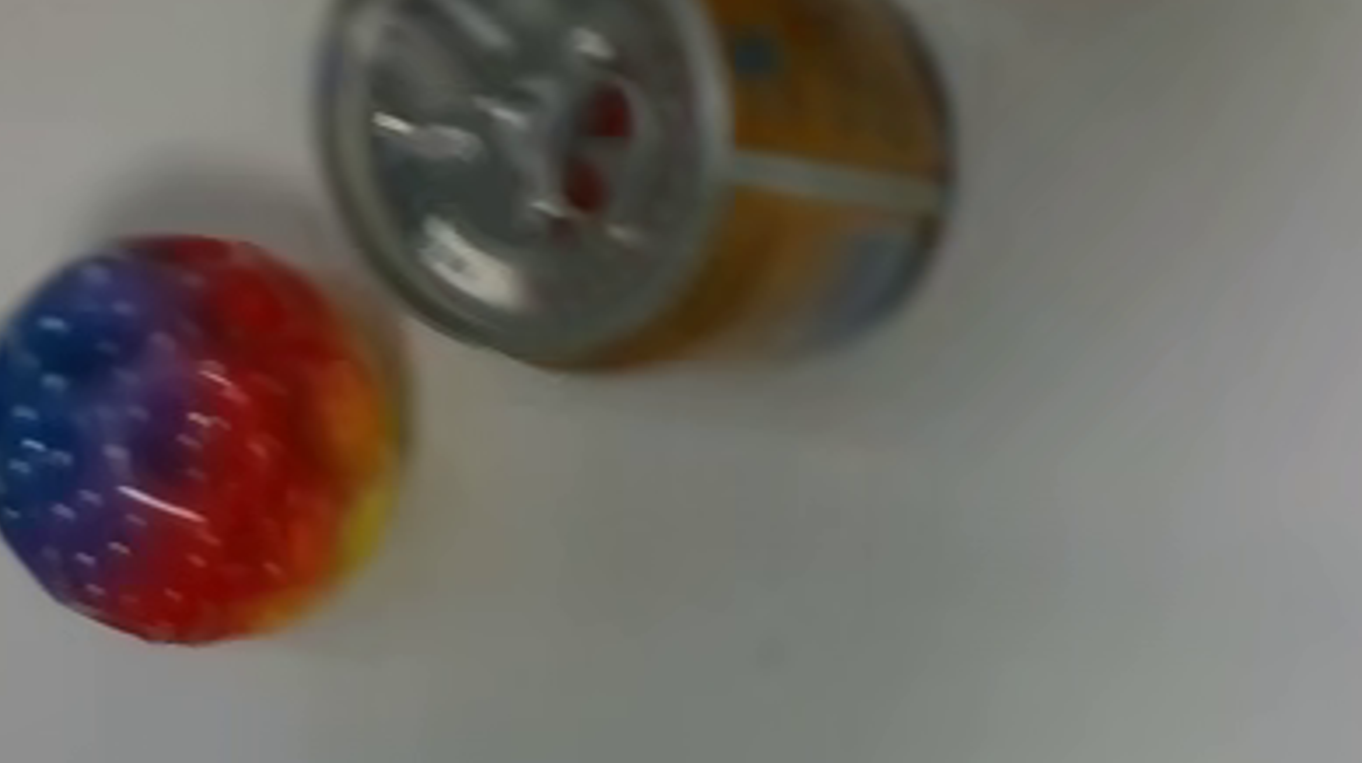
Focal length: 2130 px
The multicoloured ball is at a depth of 336 millimeters.
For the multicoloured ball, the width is 65 millimeters.
